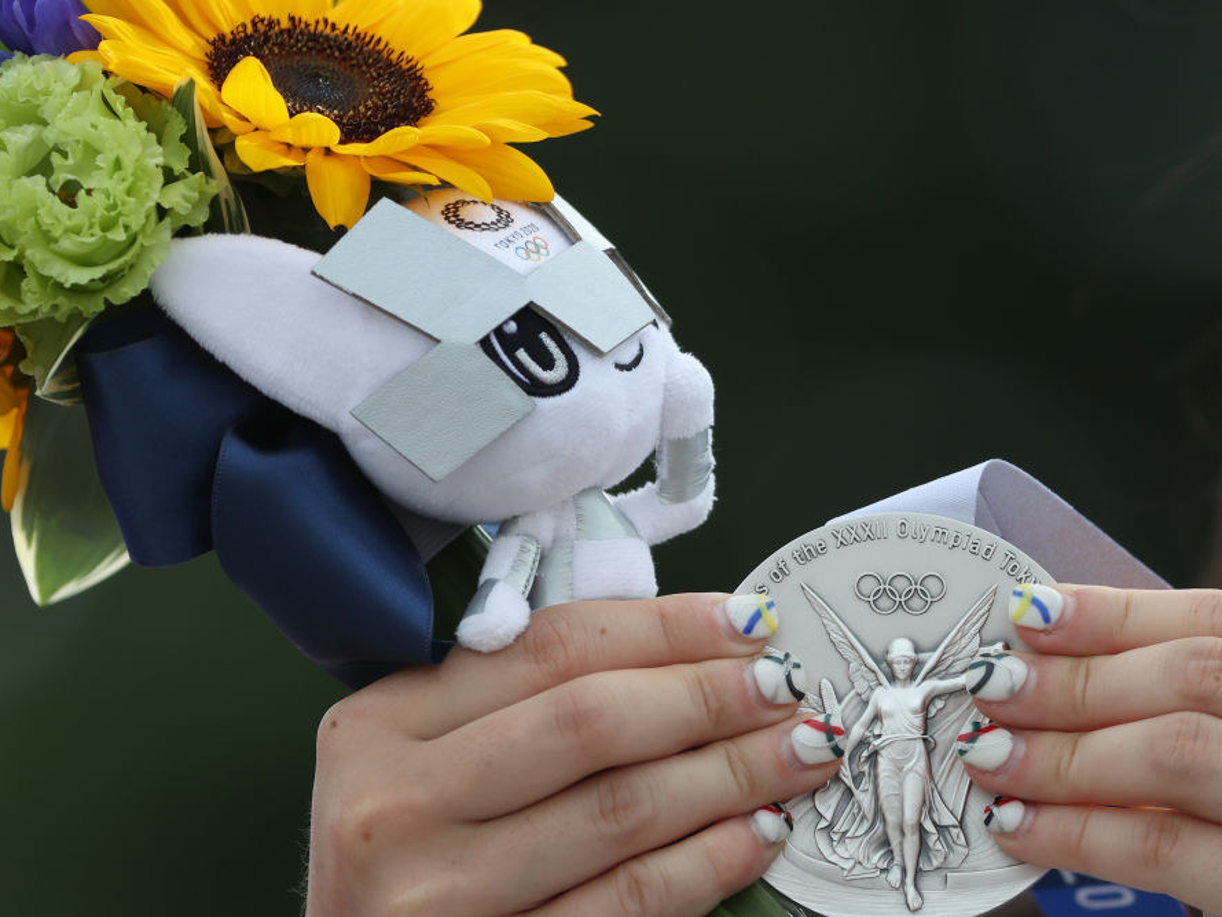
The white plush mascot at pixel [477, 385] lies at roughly 42 centimeters from the camera.
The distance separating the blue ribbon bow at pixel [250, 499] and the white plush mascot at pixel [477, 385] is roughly 5 centimeters.
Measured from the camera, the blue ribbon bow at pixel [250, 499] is 42 centimeters away.
